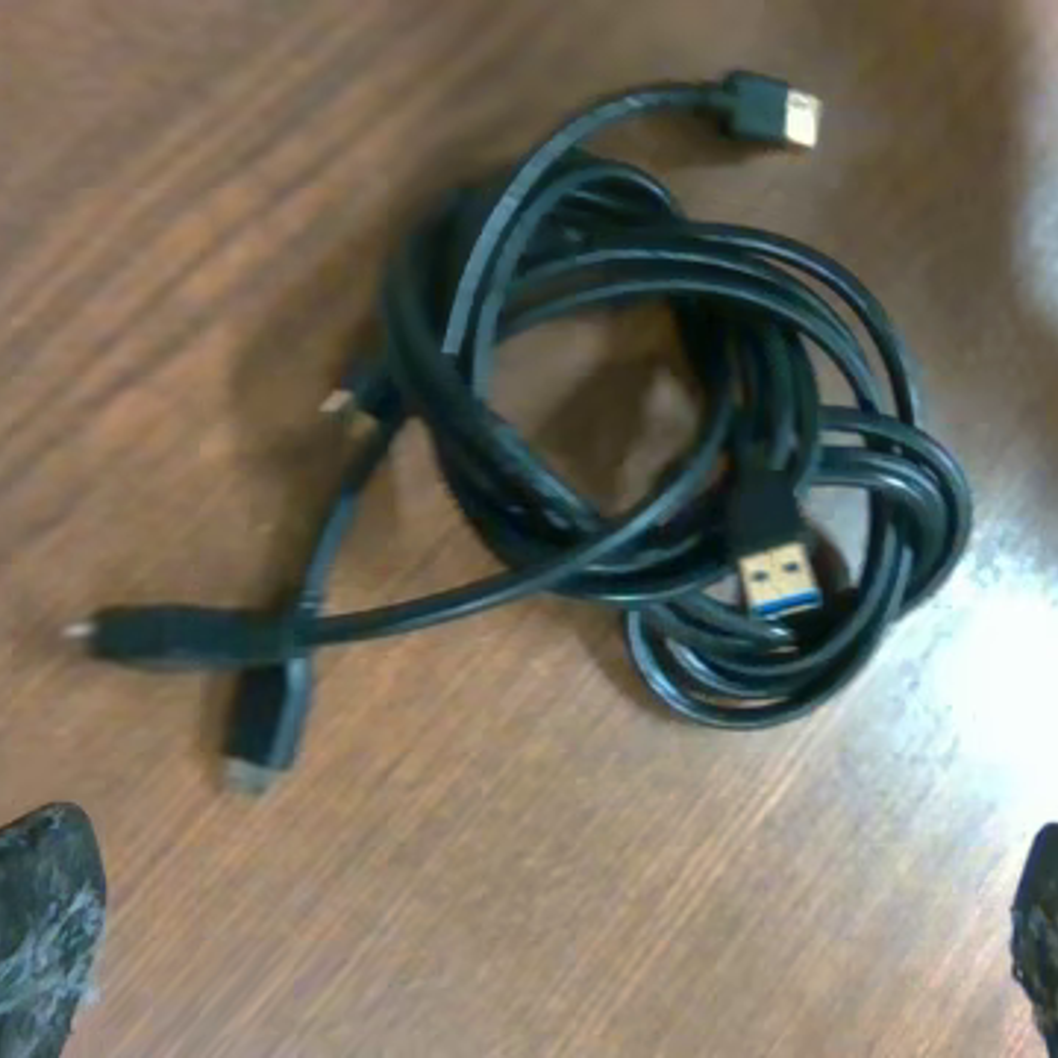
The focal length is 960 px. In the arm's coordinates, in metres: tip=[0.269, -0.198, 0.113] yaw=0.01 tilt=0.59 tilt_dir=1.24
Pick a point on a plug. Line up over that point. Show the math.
Plug: at (774, 113)
Where the gripper would land: (451, 729)
Offset right in the image ≈ 0.074 m
Offset up in the image ≈ 0.149 m
Image right, in the arm's axes = (cos(yaw), sin(yaw)) = (cos(0.01), sin(0.01)) = (1.000, 0.010)
Image up, in the arm's axes = (-sin(yaw), cos(yaw)) = (-0.010, 1.000)
Move = offset right * image right + offset up * image up = 0.074 * (1.000, 0.010) + 0.149 * (-0.010, 1.000) = (0.073, 0.150) m
New position = tip + move = (0.269, -0.198) + (0.073, 0.150) = (0.342, -0.048) m
Distance to move = sqrt(0.073^2 + 0.150^2) = 0.167 m
Lined up before moving (within 0.02 m)? 0.167 >= 0.02, so no
